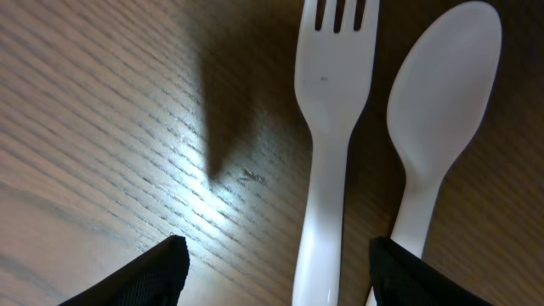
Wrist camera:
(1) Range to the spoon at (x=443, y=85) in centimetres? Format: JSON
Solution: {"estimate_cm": 9.7}
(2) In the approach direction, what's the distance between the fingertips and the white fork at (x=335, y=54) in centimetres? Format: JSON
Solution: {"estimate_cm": 2.9}
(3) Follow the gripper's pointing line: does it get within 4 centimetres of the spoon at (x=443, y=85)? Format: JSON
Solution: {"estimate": false}
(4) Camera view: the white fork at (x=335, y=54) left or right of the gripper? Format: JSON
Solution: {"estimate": "right"}
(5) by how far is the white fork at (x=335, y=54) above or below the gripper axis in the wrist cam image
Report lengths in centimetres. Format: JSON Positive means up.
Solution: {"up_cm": 6.1}
